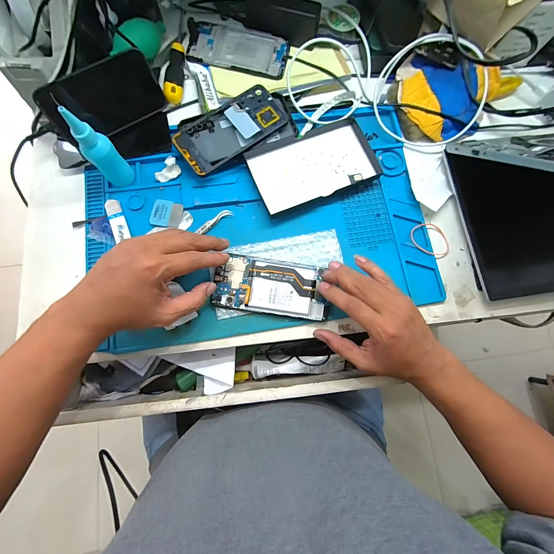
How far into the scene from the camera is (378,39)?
43.5 cm

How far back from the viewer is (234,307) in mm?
354

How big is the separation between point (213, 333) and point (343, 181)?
0.930ft

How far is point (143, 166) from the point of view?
39.8 cm

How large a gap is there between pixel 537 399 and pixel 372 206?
1215 mm

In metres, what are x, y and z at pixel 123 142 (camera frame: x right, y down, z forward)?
(-0.255, -0.223, 0.449)

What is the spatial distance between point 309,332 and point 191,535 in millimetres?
227

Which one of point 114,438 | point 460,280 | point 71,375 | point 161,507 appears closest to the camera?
point 161,507

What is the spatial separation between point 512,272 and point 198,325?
855 mm

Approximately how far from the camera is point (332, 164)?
406 mm

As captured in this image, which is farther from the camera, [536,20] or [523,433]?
[536,20]

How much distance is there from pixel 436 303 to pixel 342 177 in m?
0.22

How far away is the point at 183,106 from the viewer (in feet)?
1.42

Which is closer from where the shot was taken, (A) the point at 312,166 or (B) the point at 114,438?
(A) the point at 312,166

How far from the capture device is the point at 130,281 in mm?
259

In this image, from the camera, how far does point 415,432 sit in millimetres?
1052

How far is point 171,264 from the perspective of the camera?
0.889 ft

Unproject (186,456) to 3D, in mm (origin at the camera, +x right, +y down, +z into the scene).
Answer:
(-101, 199, 300)

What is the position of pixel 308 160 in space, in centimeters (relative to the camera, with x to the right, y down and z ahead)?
(4.8, -17.4, 40.4)

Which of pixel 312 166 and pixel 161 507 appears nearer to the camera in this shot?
pixel 161 507

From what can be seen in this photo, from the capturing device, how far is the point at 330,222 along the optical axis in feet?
1.28

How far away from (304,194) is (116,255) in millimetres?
248

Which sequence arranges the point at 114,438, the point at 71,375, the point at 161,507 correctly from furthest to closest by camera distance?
the point at 114,438
the point at 71,375
the point at 161,507
